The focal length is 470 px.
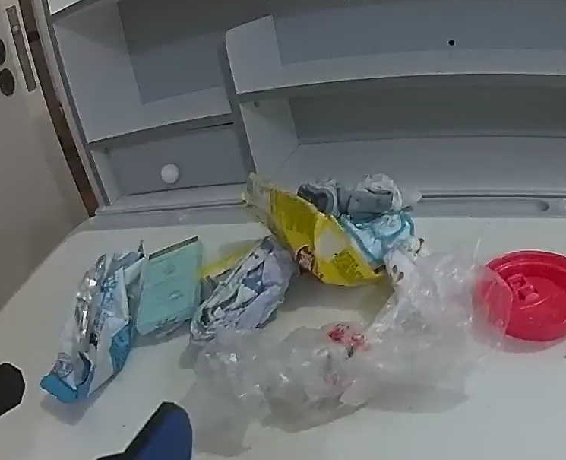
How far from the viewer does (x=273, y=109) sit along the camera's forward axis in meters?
0.595

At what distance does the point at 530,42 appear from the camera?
1.586 ft

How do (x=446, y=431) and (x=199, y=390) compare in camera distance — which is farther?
(x=199, y=390)

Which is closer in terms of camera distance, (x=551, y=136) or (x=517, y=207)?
(x=517, y=207)

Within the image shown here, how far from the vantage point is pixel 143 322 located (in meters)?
0.362

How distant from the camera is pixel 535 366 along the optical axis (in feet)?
0.826

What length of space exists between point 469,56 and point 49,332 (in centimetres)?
53.9

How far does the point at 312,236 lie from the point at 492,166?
27.1 centimetres

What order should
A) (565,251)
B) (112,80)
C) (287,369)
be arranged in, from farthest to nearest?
(112,80)
(565,251)
(287,369)

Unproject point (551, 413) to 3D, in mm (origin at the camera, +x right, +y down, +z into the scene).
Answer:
(151, 104, 219)

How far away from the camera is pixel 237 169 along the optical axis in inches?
22.70

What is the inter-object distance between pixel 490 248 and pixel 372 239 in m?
0.112

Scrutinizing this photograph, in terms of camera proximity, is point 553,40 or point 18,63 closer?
point 553,40

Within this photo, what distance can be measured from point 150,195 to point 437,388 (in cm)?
48.8

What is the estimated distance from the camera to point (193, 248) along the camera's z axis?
1.398ft

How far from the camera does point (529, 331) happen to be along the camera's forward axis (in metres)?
0.271

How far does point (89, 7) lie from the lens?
1.769 ft

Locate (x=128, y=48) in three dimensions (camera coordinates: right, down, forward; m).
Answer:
(-0.255, -0.287, 0.678)

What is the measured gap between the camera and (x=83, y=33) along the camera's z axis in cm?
58.5

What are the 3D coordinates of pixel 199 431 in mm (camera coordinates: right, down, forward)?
(-59, 128, 282)

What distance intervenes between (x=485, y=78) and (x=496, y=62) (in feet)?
0.176

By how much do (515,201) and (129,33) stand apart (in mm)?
604

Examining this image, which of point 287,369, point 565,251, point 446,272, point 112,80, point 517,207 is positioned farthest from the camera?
point 112,80
